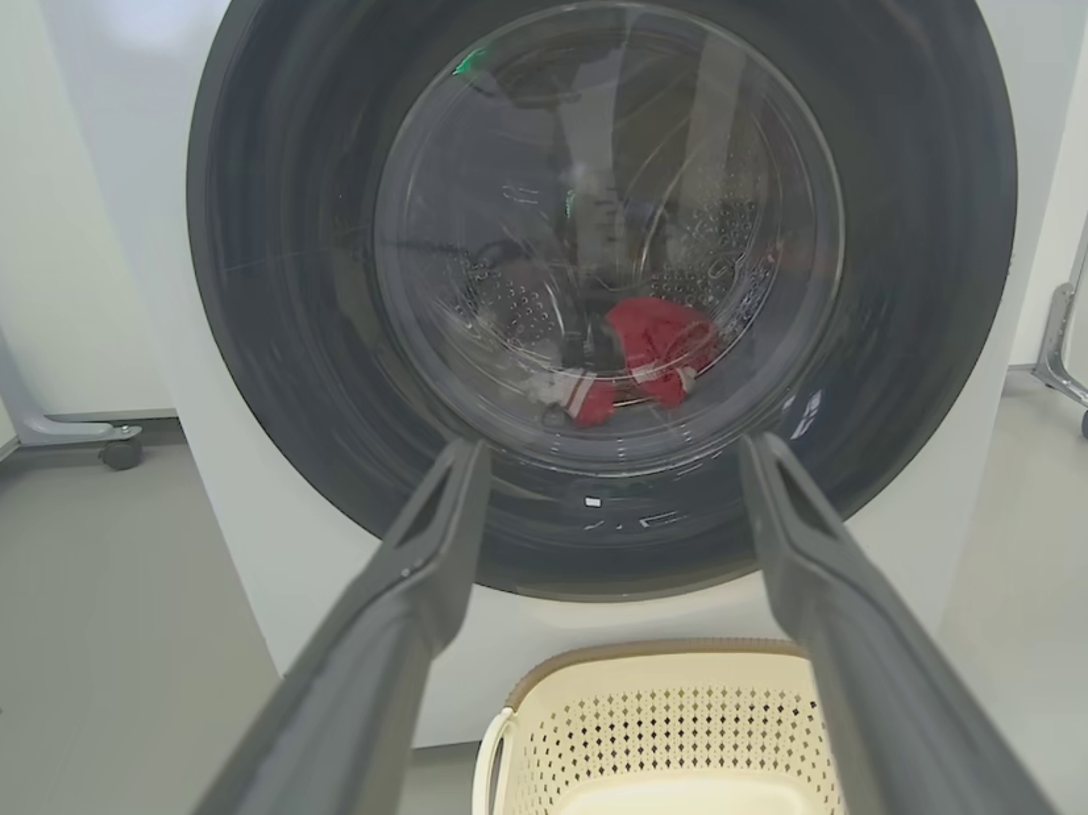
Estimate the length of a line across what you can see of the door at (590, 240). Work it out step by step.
Physical span ≈ 44.3 cm
Edge pixels: (191, 240), (1012, 240)
Apparent span = 1012 − 191 = 821 px
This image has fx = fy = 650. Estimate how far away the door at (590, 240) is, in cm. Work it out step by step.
Depth = focal length × physical span ÷ apparent span = 650 × 44.3 ÷ 821 = 35.1 cm
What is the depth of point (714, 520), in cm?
42.9
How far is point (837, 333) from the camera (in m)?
0.41
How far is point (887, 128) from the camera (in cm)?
35.3
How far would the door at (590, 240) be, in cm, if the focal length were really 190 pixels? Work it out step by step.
Depth = focal length × physical span ÷ apparent span = 190 × 44.3 ÷ 821 = 10.3 cm
